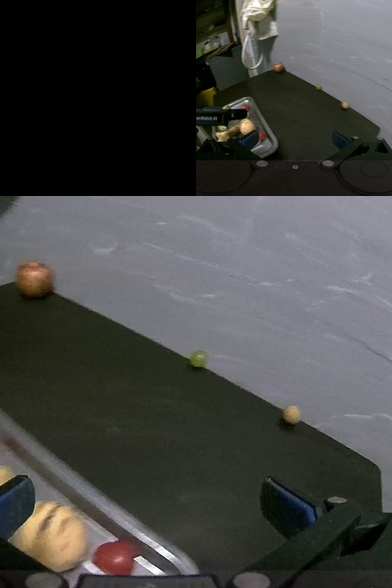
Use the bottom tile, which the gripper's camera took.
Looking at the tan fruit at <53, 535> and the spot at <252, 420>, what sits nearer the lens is the tan fruit at <53, 535>.
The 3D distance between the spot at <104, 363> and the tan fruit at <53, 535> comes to 0.290 m.
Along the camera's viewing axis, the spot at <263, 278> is 0.449 m out.
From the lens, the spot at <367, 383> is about 0.456 m away.
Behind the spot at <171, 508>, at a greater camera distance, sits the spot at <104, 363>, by 0.140 m.
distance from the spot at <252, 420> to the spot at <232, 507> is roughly 0.155 m
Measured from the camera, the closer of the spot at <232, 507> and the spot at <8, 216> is the spot at <232, 507>.
